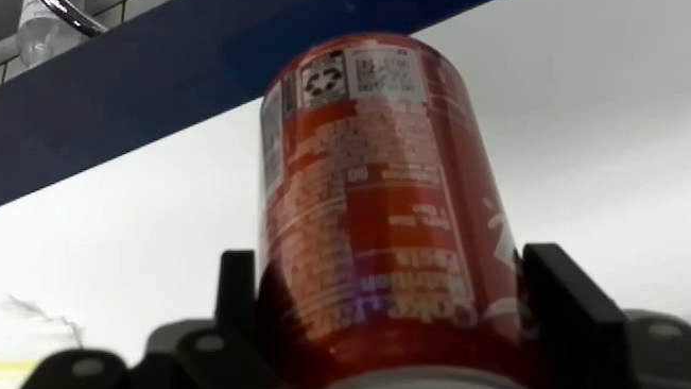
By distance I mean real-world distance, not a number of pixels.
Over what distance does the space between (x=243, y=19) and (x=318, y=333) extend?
0.163 meters

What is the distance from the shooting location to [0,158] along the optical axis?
287 mm

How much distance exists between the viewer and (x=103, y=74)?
289 millimetres

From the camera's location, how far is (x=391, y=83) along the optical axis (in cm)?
17.5

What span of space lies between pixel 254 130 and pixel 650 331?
0.152m

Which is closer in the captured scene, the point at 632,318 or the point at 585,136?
the point at 632,318

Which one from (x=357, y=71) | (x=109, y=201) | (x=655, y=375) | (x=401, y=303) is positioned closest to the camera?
(x=655, y=375)

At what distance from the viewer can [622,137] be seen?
27.8 cm

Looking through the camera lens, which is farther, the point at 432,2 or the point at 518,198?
the point at 518,198

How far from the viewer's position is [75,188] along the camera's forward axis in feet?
0.875

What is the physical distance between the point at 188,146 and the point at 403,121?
11.0cm

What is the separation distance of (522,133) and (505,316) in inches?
5.58

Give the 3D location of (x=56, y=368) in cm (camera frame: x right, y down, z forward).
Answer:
(-4.3, 2.6, 11.0)

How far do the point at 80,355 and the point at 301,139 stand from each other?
0.073 m

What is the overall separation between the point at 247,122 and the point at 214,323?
13.4 cm

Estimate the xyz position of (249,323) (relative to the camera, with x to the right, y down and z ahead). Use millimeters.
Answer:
(-16, 22, 131)

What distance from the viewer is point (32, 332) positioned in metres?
0.336

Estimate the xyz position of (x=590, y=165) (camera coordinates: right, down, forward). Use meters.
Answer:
(0.085, -0.010, 0.288)

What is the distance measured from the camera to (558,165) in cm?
28.6

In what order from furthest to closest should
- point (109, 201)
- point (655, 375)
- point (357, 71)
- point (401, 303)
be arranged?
point (109, 201) → point (357, 71) → point (401, 303) → point (655, 375)

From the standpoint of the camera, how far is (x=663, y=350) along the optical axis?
124 mm

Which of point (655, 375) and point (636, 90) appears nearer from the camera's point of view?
point (655, 375)

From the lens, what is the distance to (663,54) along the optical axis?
25.0cm
